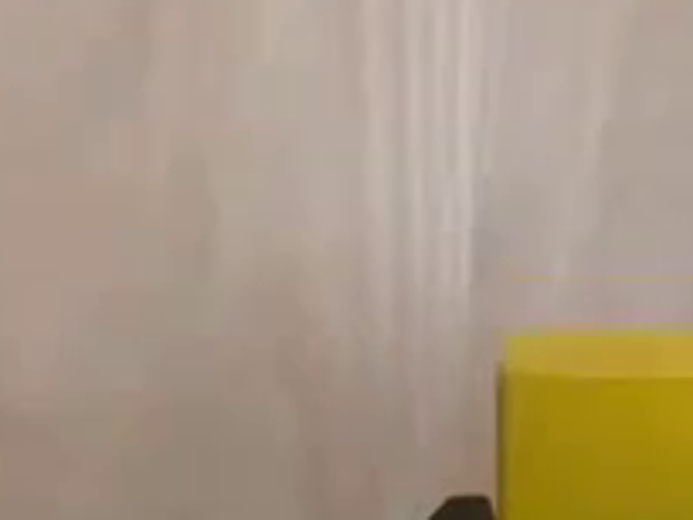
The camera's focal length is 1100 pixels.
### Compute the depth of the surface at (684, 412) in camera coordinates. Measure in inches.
3.3 in

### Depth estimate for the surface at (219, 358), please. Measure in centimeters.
20.2 cm

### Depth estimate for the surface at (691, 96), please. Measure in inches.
8.0 in

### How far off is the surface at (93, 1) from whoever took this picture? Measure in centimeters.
20.8 cm

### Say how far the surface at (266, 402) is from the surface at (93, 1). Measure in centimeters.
7.7 cm

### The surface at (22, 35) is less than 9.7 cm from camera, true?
No

